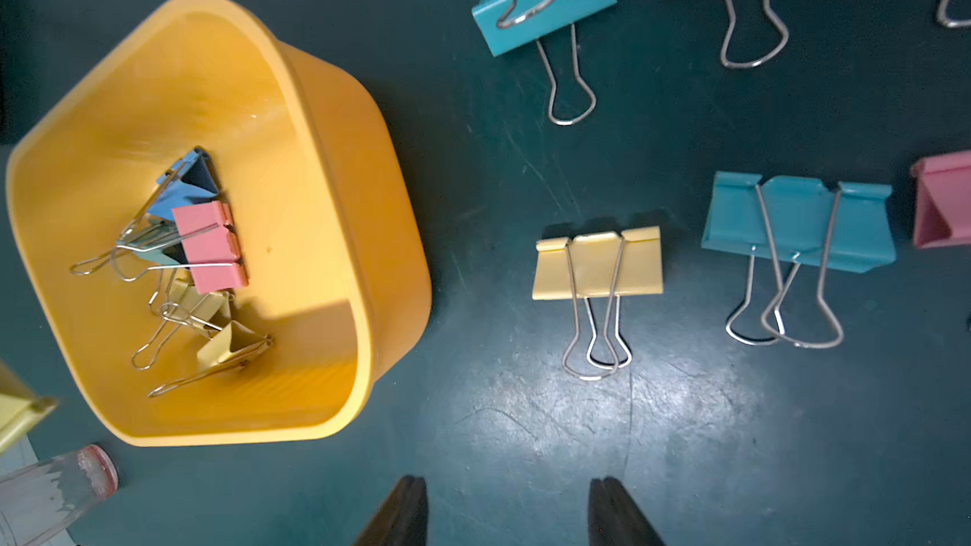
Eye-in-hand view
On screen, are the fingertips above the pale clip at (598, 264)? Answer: no
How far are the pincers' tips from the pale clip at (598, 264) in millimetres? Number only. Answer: 94
